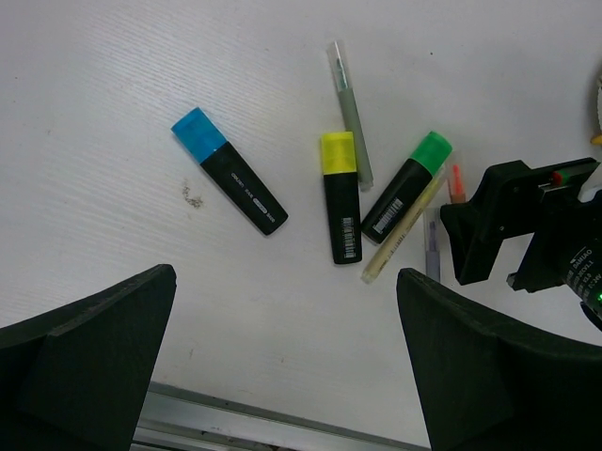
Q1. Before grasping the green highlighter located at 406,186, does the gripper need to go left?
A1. No

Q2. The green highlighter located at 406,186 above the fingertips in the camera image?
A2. Yes

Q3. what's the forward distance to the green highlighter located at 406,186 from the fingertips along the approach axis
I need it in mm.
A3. 140 mm

